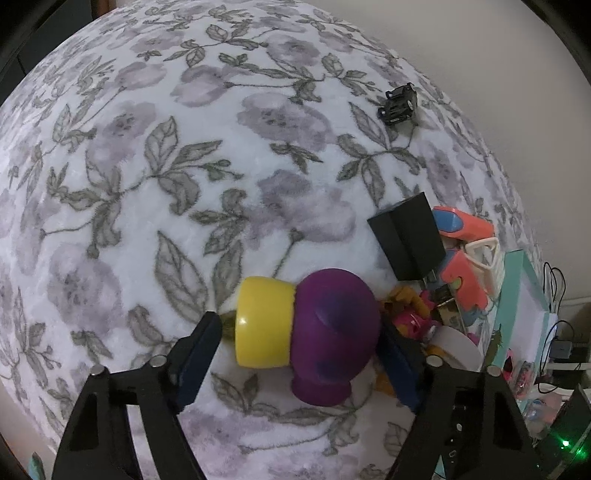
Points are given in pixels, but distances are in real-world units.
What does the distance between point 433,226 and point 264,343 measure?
13.2 cm

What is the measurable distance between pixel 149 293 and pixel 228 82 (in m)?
0.17

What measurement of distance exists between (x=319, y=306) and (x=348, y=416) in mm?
107

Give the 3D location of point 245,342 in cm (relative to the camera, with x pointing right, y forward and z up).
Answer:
(-2.0, 8.2, -4.0)

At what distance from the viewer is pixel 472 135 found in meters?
0.25

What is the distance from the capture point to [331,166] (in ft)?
0.52

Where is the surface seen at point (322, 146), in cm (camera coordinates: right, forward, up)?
(2.0, 16.0, 7.0)

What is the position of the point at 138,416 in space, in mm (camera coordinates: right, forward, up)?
(-100, 86, -109)

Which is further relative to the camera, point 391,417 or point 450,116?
point 450,116

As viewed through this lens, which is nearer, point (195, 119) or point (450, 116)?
point (195, 119)

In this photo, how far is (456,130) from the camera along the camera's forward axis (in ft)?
0.76

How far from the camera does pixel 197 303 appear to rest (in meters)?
0.12

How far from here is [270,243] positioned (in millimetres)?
134

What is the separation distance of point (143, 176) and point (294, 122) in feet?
0.38

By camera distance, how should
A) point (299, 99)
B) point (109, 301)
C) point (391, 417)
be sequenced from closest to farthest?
point (109, 301), point (391, 417), point (299, 99)

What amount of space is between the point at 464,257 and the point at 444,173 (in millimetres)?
101

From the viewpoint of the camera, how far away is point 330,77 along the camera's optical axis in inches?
7.34

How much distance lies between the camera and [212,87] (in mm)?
151

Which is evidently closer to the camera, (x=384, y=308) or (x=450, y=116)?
(x=384, y=308)

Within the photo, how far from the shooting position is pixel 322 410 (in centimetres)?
11.8

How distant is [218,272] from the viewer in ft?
0.40

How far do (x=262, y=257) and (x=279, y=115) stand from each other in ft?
0.36

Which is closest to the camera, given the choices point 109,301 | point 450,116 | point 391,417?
point 109,301
